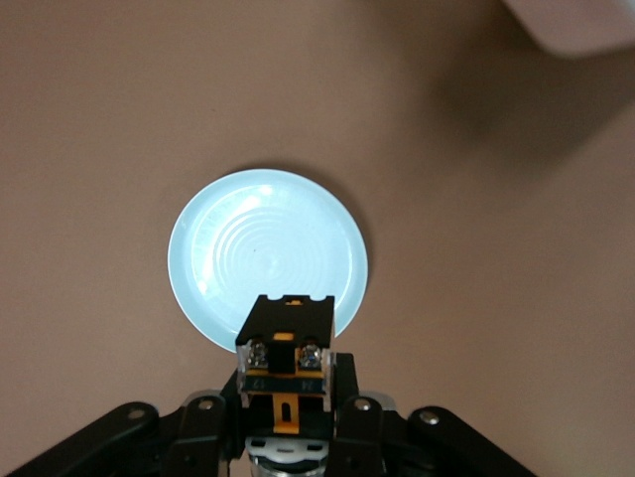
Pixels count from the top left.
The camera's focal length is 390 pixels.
Q1. distance from the surface at [541, 369] to the surface at [338, 226], in centimeters?
A1. 26.4 centimetres

Q2. Which lies at a shorter distance from the camera: the surface at [185, 40] or the switch located at [286, 370]?
A2. The switch located at [286, 370]

Q3. distance from camera to the surface at [616, 74], in centimeters?
A3. 32.2 centimetres

Q4. What's the range from the camera to the surface at [338, 226], in centimeters?
A4. 35.2 centimetres

